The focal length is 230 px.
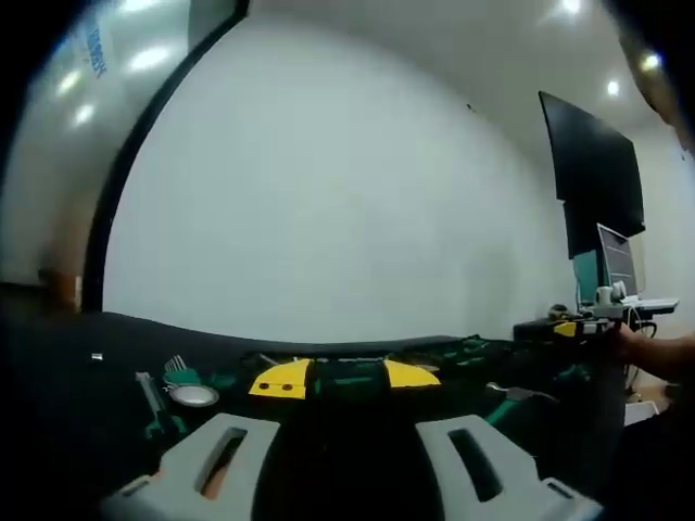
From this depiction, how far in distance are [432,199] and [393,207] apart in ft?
0.717

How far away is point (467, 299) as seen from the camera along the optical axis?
0.927m

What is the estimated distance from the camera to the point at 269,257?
0.600 meters

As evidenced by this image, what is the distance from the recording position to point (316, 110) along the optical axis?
71.3cm

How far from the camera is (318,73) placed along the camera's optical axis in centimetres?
73.8

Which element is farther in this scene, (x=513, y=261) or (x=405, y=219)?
(x=513, y=261)

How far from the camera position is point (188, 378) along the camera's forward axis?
0.196 meters

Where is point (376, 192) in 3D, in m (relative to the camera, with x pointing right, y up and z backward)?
(0.082, 0.236, -0.775)

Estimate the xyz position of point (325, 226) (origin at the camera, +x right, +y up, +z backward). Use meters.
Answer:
(-0.082, 0.102, -0.680)

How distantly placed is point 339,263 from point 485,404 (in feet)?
1.864

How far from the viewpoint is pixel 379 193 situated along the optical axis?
0.780m

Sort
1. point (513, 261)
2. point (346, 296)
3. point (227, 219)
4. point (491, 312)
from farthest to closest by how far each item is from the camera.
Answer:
point (513, 261) > point (491, 312) > point (346, 296) > point (227, 219)

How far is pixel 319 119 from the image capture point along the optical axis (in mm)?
714

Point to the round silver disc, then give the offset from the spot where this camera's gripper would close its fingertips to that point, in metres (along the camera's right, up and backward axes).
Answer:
(196, 396), offset (-0.142, -0.076, -0.023)

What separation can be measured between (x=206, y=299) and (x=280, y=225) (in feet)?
0.955

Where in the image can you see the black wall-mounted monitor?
[592,179]

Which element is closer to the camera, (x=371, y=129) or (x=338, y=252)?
(x=338, y=252)

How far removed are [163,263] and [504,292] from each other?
1.502 meters

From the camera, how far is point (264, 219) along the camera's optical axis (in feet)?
1.980
